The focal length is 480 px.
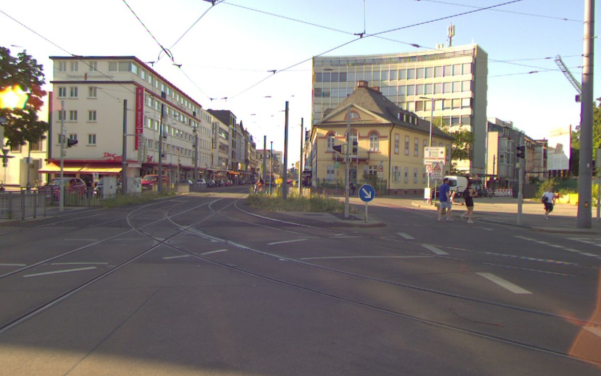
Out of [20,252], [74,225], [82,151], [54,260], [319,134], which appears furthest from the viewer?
[319,134]

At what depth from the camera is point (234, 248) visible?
10.2 m

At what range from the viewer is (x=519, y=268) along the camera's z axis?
910cm

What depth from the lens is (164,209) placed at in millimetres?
22102

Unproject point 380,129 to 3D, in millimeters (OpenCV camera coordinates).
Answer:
(10174, -7233, 62824)

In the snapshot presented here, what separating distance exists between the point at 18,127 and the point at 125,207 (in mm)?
18269

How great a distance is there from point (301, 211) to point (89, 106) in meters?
44.7

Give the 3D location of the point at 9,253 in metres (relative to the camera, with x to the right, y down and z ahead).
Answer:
(-5.62, 1.22, 8.81)

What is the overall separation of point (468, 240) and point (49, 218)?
1339 centimetres

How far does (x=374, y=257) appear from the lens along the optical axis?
9768 mm

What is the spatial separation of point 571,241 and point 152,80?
61055mm

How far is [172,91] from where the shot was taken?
74.9 metres

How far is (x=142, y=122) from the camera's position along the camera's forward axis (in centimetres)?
6193

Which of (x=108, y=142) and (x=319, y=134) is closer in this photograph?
(x=108, y=142)

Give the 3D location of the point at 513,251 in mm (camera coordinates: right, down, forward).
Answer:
(4750, 1381, 11329)

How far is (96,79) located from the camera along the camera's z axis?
5658 centimetres

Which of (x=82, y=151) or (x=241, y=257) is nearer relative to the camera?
(x=241, y=257)

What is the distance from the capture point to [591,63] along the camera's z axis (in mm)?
20727

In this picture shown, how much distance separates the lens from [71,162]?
56.6 m

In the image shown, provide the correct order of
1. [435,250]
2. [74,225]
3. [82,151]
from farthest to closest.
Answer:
[82,151] → [74,225] → [435,250]

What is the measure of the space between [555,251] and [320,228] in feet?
20.7

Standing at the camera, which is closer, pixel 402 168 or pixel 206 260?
pixel 206 260

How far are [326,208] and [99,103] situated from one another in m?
43.3
